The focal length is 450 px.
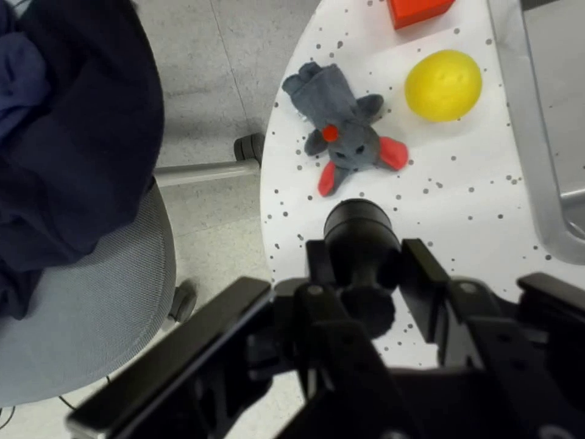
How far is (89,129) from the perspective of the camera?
0.346m

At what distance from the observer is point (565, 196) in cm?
31.1

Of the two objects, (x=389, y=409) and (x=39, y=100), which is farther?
(x=39, y=100)

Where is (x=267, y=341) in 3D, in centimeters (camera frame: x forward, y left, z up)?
(12.0, 0.7, -3.3)

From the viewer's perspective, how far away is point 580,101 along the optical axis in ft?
0.977

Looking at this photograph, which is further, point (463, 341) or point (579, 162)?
point (579, 162)

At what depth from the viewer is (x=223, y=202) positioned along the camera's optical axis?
35.90 inches

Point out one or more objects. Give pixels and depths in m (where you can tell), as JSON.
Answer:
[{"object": "black bottle", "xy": [359, 235], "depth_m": 0.170}, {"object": "sink", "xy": [535, 139], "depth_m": 0.245}, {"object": "grey mouse toy", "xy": [340, 109], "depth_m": 0.244}, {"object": "chair", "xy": [106, 293], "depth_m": 0.457}, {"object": "red block", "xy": [418, 11]}]

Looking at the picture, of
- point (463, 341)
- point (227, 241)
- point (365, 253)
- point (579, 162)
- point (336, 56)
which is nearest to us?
point (463, 341)

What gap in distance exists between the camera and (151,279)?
0.459m

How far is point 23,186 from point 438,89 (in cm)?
33.7

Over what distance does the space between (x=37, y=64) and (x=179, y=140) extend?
21.36 inches

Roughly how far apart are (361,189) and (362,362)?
195 millimetres

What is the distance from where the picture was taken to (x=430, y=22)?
24.5cm

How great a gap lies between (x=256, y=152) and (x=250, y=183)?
86 mm

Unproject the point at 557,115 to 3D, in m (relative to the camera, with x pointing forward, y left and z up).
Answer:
(0.302, -0.179, 0.070)

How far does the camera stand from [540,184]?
249mm

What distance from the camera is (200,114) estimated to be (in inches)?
34.46
